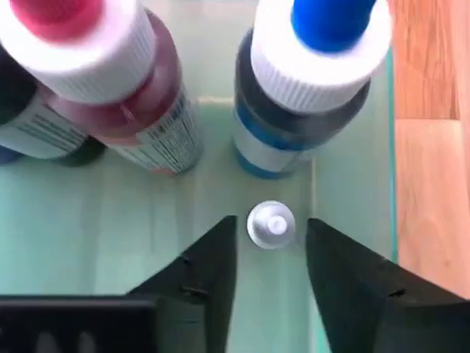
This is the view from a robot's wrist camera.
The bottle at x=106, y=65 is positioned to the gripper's left.
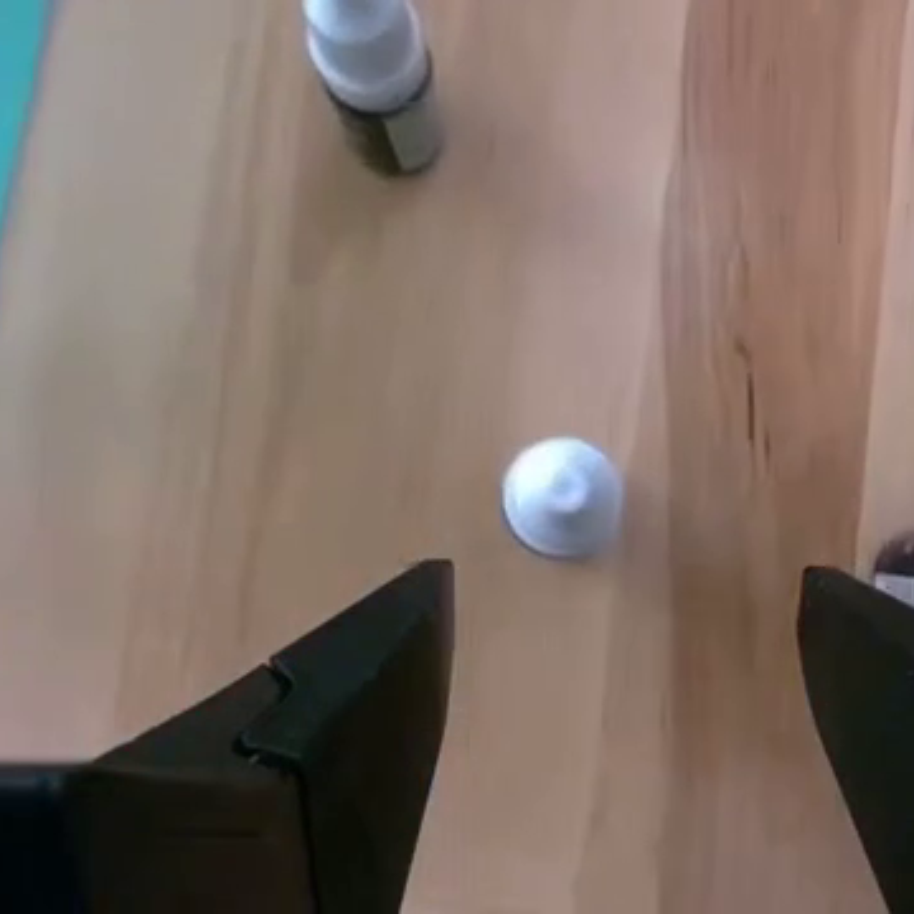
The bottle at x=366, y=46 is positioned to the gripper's left.
